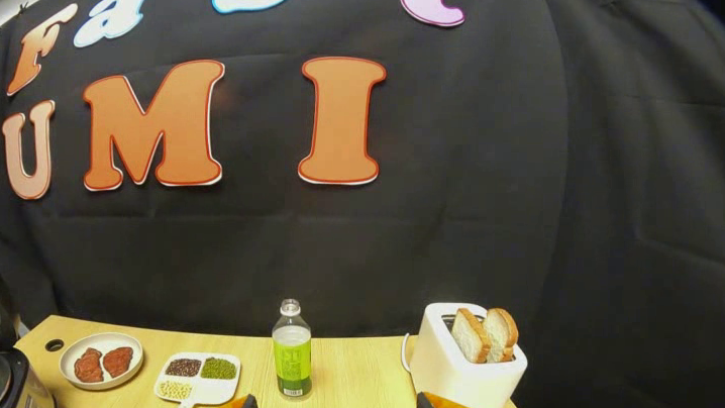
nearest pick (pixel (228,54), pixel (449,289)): pixel (228,54)
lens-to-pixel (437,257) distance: 72.2 centimeters
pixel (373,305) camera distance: 71.6 centimeters
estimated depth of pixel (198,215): 62.9 centimeters
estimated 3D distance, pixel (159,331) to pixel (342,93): 75.0 centimeters
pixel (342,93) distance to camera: 64.0 centimeters
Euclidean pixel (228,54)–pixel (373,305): 72.6 centimeters
